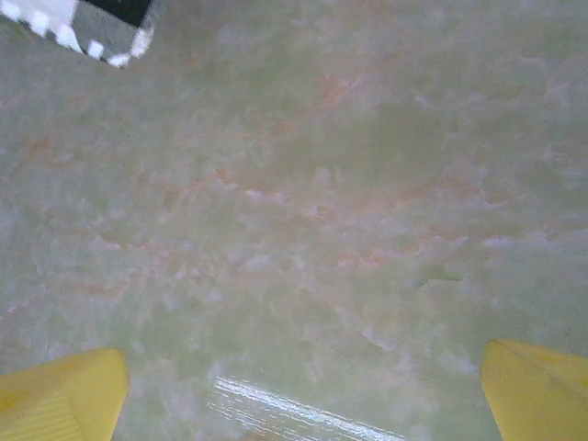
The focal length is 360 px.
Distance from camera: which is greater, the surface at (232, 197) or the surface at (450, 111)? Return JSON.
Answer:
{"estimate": "surface at (232, 197)"}
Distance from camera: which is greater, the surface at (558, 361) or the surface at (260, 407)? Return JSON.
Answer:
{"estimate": "surface at (260, 407)"}
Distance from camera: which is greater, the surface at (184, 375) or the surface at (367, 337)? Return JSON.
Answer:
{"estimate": "surface at (184, 375)"}
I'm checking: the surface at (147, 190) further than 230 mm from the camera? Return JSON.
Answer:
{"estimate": true}
